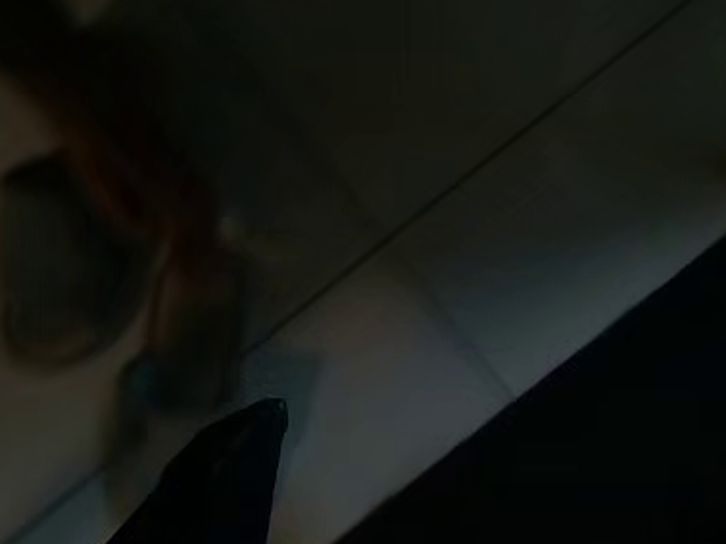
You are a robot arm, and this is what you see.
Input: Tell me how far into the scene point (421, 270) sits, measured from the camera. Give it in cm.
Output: Roughly 58.8 centimeters.
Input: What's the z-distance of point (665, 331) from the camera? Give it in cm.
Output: Roughly 54.0 centimeters.
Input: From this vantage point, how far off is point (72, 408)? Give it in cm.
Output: Roughly 60.7 centimeters.
